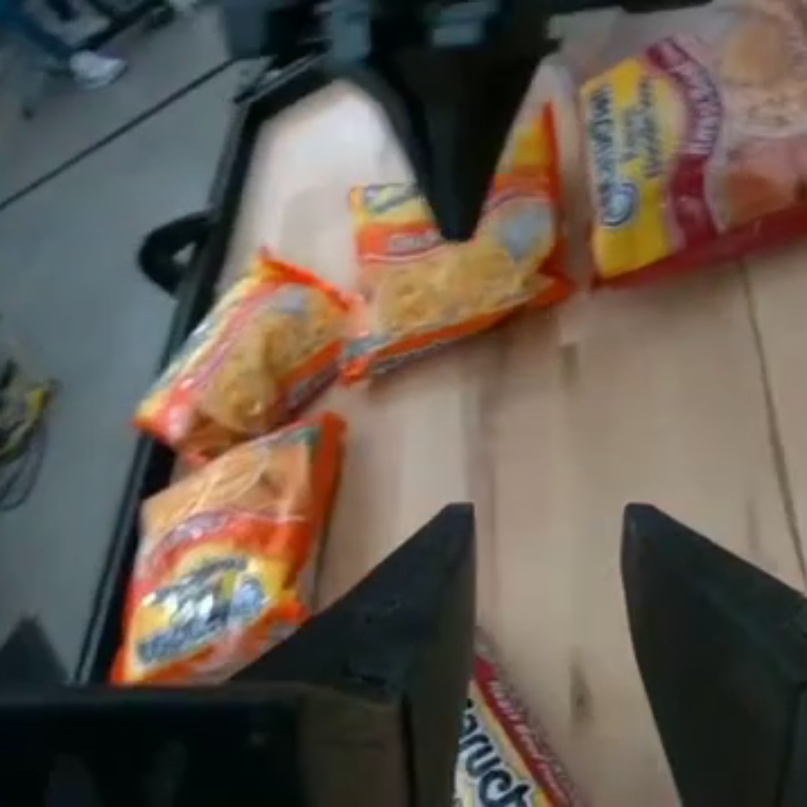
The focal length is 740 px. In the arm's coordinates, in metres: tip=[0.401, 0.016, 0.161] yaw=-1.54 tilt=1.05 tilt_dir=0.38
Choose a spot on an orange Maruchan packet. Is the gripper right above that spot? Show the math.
Orange Maruchan packet: at (218, 600)
Where the gripper would land: (790, 727)
Offset right in the picture ~ -0.229 m
Offset up in the picture ~ 0.071 m
Picture right, in the arm's axes = (cos(yaw), sin(yaw)) = (cos(-1.54), sin(-1.54)) = (0.031, -1.000)
Picture up, in the arm's axes = (-sin(yaw), cos(yaw)) = (1.000, 0.031)
Move = offset right * picture right + offset up * picture up = -0.229 * (0.031, -1.000) + 0.071 * (1.000, 0.031) = (0.064, 0.231) m
Goal = tip + move = (0.401, 0.016) + (0.064, 0.231) = (0.465, 0.247) m
Distance to move = sqrt(0.064**2 + 0.231**2) = 0.240 m
Lined up (within 0.02 m)? 0.240 >= 0.02, so no
